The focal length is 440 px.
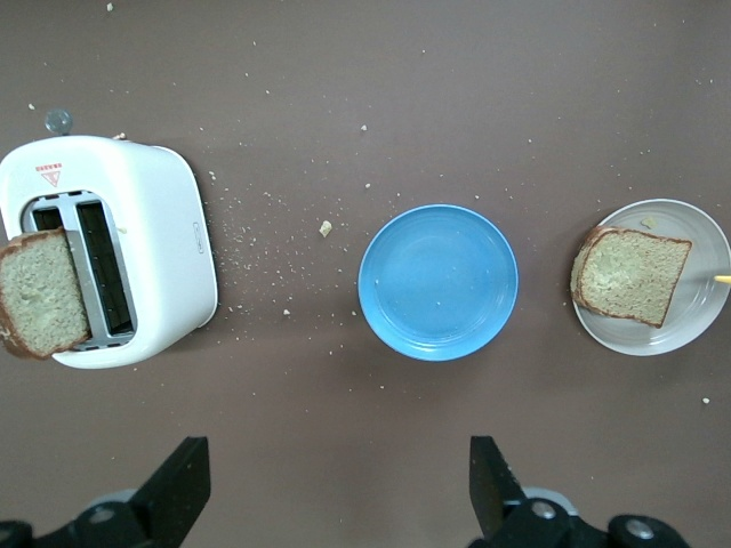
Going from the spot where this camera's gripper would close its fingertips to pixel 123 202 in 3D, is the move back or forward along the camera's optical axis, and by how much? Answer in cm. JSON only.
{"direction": "forward", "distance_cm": 23.6}

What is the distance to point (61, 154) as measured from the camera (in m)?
0.392

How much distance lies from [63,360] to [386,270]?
14.08 inches

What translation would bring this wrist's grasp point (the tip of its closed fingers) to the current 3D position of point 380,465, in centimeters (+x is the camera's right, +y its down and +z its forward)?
(2.7, 19.9, 45.4)

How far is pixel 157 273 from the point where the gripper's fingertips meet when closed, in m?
0.331

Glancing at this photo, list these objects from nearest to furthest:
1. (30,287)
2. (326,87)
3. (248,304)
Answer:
(30,287) → (326,87) → (248,304)

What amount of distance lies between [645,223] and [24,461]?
90.4cm

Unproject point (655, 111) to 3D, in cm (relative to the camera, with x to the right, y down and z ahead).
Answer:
(34.4, -20.2, 52.8)

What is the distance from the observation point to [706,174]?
1.770 feet

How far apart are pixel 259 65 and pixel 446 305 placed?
1.222 ft

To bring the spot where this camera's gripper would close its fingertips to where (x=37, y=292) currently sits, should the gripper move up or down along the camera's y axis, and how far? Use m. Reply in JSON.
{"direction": "up", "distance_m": 0.050}

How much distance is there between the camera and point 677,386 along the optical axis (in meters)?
0.589

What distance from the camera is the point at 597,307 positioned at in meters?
0.532

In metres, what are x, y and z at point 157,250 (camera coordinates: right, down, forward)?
(-0.205, -0.028, 0.426)

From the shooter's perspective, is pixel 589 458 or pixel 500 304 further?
pixel 589 458

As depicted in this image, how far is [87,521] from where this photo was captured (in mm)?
100

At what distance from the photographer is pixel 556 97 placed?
0.528m

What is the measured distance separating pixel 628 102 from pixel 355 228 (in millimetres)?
363

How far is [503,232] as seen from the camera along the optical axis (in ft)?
1.830

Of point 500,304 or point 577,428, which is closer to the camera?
point 500,304

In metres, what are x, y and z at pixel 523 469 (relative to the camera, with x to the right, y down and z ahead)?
(0.216, 0.267, 0.615)

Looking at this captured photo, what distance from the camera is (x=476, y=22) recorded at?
515 millimetres

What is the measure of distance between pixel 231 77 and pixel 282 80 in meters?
0.062

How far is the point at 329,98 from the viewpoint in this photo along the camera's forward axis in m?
0.533

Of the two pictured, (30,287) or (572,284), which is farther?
(572,284)

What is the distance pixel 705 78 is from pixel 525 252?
0.946 ft

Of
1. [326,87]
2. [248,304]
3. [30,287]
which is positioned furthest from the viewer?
[248,304]
